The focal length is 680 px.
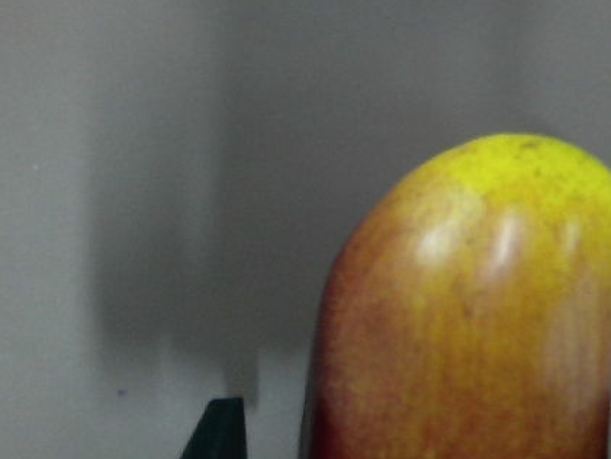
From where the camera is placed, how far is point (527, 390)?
0.12m

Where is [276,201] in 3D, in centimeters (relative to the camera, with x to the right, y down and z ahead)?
(-0.7, -0.7, 17.0)

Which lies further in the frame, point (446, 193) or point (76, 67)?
point (76, 67)

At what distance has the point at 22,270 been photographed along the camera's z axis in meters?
0.17

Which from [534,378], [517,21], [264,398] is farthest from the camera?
[264,398]

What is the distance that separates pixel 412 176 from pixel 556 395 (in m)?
0.05

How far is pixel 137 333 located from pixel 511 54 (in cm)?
11.7

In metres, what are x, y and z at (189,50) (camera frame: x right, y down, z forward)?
(-0.027, -0.043, 0.163)

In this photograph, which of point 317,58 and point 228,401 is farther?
point 317,58

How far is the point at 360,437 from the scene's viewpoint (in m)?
0.13

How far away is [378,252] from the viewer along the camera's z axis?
13.6 cm

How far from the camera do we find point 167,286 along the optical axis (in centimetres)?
17.6

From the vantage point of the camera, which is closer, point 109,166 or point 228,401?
point 228,401

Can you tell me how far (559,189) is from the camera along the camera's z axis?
129mm

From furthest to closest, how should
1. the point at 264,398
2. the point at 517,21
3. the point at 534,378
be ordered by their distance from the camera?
the point at 264,398 → the point at 517,21 → the point at 534,378

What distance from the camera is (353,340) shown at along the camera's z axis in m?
0.14

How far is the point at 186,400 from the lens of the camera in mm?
182

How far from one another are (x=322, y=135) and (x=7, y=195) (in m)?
0.08

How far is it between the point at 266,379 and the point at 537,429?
78 millimetres

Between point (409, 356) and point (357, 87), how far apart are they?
0.228ft

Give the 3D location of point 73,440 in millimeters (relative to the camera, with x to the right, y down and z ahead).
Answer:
(-59, 54, 183)

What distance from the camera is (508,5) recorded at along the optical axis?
0.525ft
